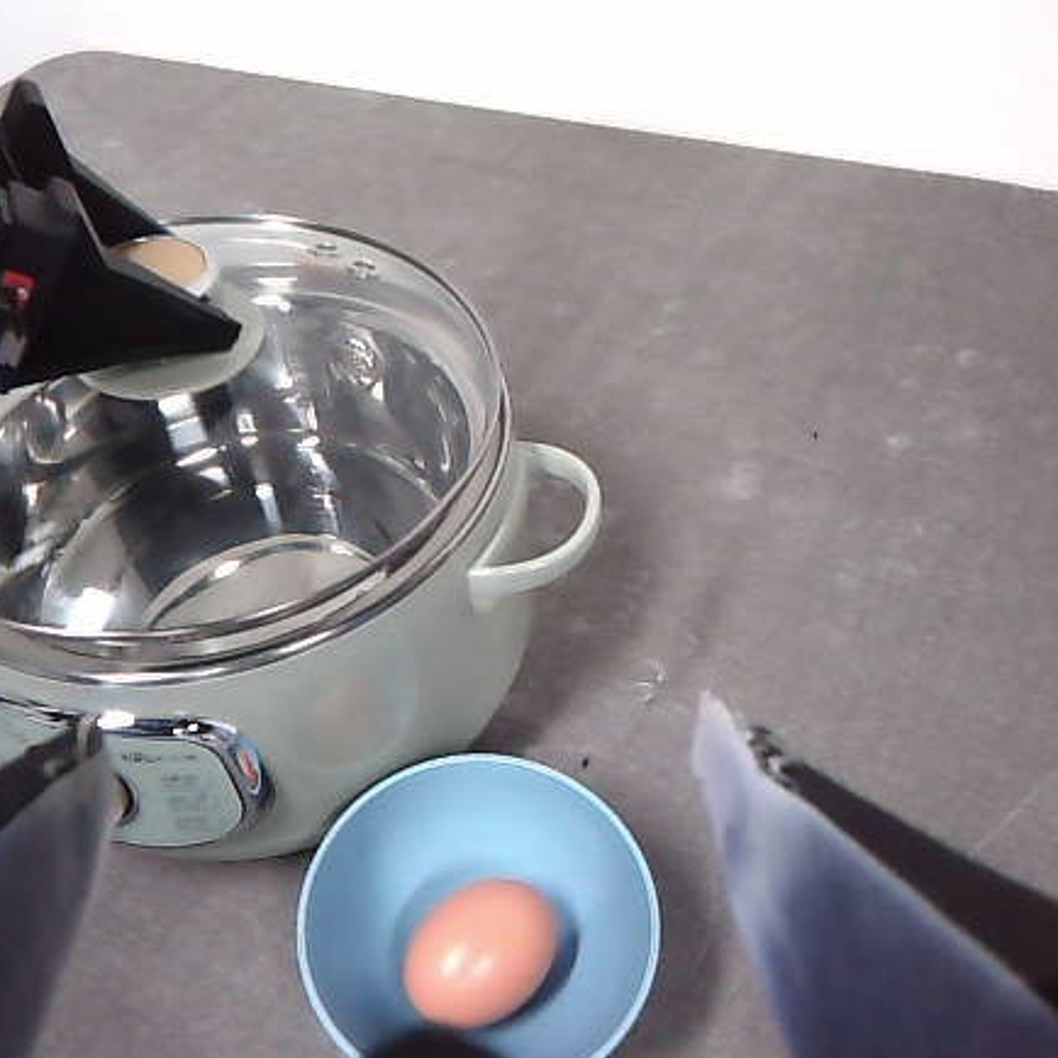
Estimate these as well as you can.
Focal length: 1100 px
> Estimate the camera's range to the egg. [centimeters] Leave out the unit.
37.5
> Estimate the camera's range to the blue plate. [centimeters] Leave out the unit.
39.6
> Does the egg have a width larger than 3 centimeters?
yes
